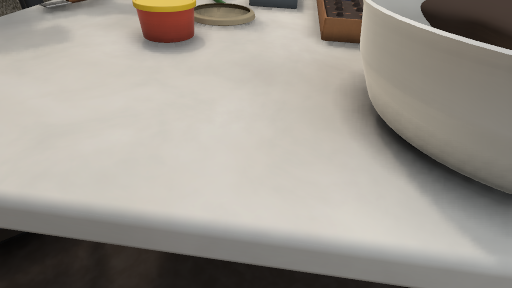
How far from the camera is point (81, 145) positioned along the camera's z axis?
0.31 meters

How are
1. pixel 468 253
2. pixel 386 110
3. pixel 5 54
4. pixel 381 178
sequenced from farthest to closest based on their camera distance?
pixel 5 54 → pixel 386 110 → pixel 381 178 → pixel 468 253

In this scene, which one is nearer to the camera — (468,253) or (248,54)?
(468,253)

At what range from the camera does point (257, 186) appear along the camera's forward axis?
272 mm

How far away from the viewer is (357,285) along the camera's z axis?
98.3cm

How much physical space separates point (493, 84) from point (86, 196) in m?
0.32

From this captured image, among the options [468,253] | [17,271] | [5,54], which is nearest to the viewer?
[468,253]

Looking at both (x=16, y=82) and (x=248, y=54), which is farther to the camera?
(x=248, y=54)

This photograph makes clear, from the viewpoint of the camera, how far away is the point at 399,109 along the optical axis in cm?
30.0

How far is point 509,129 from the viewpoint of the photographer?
218mm

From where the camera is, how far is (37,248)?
104.5cm

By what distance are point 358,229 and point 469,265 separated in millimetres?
81

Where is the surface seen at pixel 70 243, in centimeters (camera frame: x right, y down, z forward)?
(-65.3, 35.0, 106.5)

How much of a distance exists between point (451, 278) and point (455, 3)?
0.28 metres

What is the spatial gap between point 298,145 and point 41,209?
0.24 m

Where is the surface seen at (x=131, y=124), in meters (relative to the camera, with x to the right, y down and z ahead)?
(-0.141, -0.022, 0.344)

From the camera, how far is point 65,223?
257mm

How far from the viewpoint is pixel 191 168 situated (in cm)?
28.8

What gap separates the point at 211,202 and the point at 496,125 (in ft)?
0.74

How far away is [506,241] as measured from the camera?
23.5 cm

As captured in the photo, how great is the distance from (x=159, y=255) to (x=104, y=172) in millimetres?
864

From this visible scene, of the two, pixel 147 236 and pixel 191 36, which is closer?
pixel 147 236

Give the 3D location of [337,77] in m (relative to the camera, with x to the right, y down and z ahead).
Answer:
(0.126, -0.103, 0.469)
